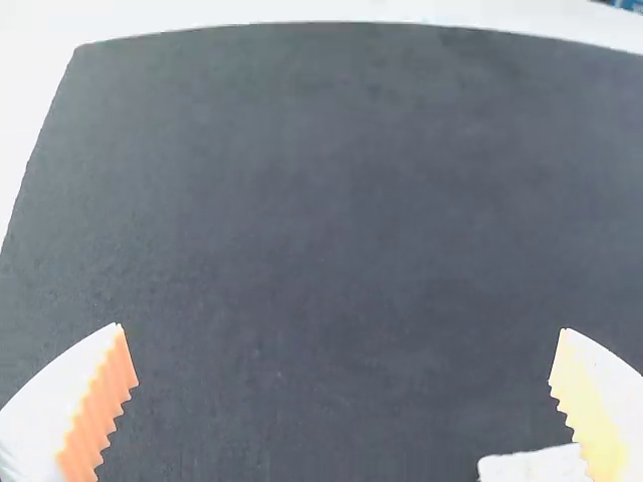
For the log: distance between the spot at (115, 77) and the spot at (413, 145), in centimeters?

36.5 centimeters

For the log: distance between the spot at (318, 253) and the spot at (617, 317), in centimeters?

25.1 centimeters

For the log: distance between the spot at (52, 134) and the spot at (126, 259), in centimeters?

22.0 centimeters

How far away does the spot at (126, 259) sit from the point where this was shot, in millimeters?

401 millimeters

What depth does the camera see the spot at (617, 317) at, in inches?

16.0 inches

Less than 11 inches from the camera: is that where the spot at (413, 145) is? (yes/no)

No

